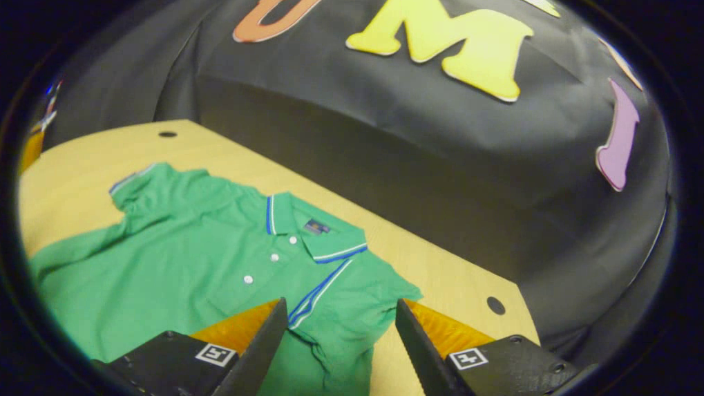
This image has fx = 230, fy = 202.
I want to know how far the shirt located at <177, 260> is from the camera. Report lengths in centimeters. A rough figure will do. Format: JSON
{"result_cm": 18}
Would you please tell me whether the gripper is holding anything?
No, the gripper's fingers are open with nothing held between them.
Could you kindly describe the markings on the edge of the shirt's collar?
The collar is edged with blue and white stripes.
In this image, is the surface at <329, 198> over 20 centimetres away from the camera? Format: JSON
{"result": true}
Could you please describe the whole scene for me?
A green short-sleeved polo shirt is spread out on a pale wooden-looking tabletop. Behind it is a dark covering decorated with large colourful letter shapes, including a yellow M. Two gripper fingers with orange-yellow inner parts reach in from the bottom of the view.
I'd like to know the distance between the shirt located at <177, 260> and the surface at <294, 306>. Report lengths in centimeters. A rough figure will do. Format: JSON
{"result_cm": 14}
